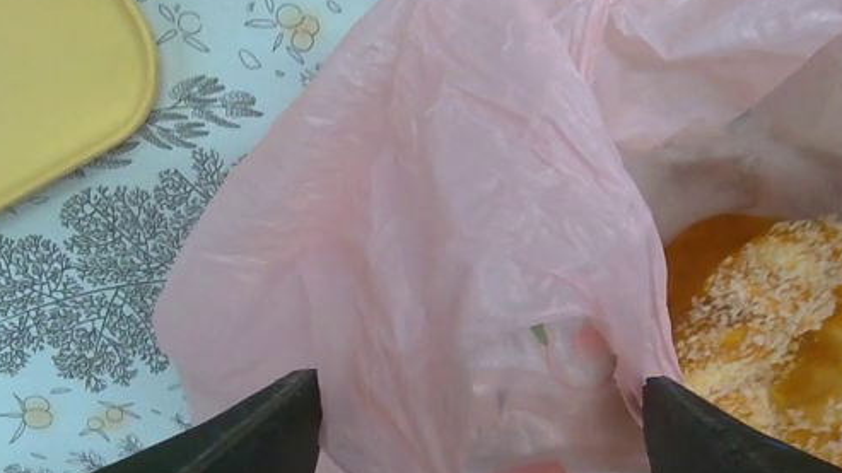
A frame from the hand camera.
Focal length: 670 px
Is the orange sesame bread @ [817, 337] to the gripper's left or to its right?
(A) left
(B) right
B
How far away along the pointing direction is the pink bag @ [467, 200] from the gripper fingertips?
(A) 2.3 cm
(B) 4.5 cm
A
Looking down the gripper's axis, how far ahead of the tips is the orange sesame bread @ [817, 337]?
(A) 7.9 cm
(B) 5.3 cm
A
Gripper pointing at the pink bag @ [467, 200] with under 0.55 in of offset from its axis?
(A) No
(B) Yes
A
